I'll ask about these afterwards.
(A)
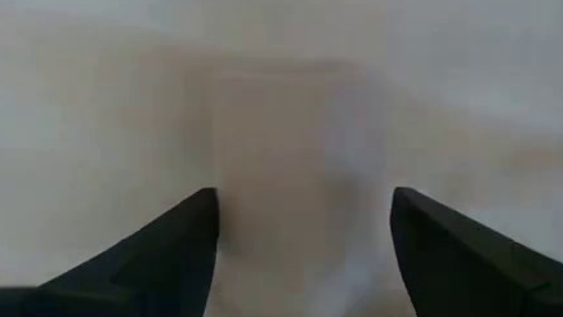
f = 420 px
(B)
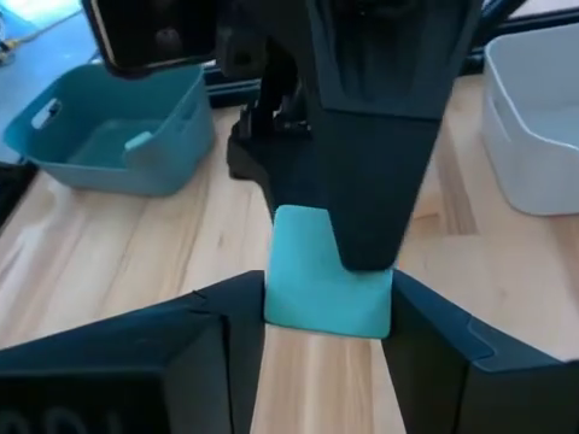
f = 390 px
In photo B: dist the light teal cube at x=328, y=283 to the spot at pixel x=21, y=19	171 inches
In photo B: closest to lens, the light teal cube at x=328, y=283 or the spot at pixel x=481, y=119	The light teal cube at x=328, y=283
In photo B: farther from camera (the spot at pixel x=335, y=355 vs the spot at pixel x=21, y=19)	The spot at pixel x=21, y=19
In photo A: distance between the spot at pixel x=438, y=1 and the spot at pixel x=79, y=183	5 inches
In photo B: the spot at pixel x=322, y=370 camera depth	10 inches
